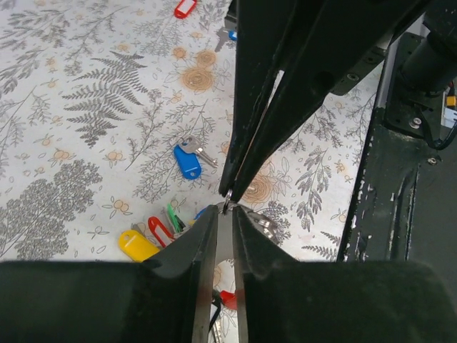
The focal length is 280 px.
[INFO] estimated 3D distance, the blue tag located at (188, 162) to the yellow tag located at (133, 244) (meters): 0.105
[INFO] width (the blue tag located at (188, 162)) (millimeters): 22
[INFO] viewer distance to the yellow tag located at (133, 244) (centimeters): 26.4
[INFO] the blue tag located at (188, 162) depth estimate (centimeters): 31.4
